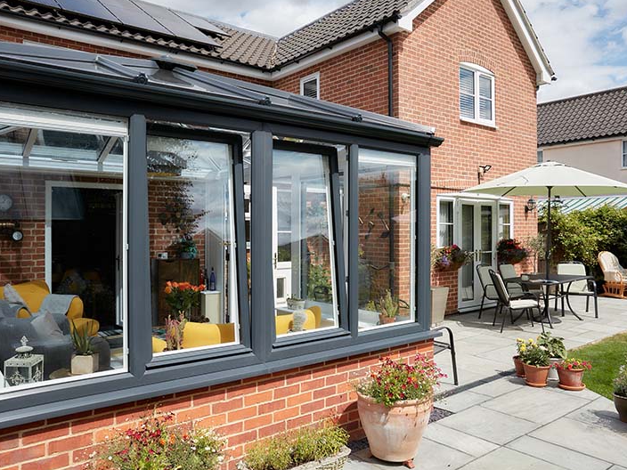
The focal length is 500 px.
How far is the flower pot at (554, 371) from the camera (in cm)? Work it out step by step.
Edges: (555, 357), (553, 382)
True span ≈ 31.4 cm
Apparent span = sqrt((555 - 553)^2 + (382 - 357)^2) = 25 px
Depth = focal length * true span / apparent span = 500 * 31.4 / 25 = 628.0 cm
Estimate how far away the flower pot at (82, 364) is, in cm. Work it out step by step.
Edges: (70, 364), (98, 364)
True span ≈ 19.0 cm
Apparent span = 98 - 70 = 28 px
Depth = focal length * true span / apparent span = 500 * 19.0 / 28 = 339.3 cm
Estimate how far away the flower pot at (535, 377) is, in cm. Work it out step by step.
Edges: (523, 368), (550, 368)
True span ≈ 33.2 cm
Apparent span = 550 - 523 = 27 px
Depth = focal length * true span / apparent span = 500 * 33.2 / 27 = 614.8 cm
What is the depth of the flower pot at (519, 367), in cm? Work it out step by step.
Edges: (517, 354), (521, 377)
True span ≈ 30.2 cm
Apparent span = sqrt((521 - 517)^2 + (377 - 354)^2) = 23 px
Depth = focal length * true span / apparent span = 500 * 30.2 / 23 = 656.5 cm
